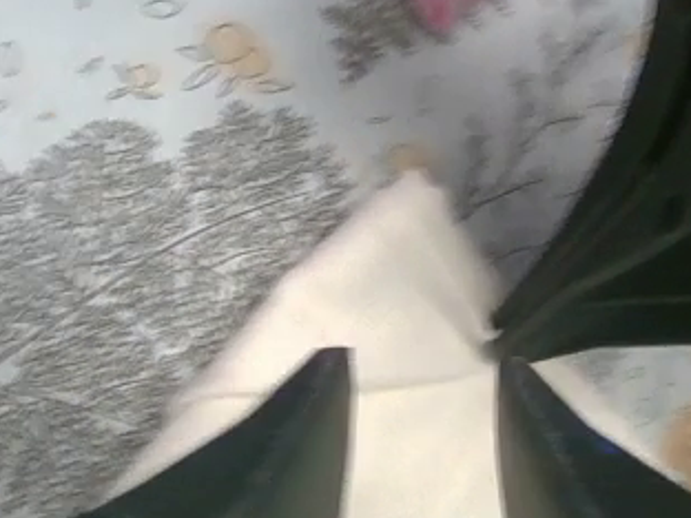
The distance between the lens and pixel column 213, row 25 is 223 mm.
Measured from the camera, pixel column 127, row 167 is 212 mm away.
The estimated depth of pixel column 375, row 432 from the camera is 237 mm.
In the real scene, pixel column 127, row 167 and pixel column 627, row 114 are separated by 122 mm, point to point.
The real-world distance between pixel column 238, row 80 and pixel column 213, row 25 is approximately 15 mm.
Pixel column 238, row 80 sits 226 mm from the camera.
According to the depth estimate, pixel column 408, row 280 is 237 mm from the camera.
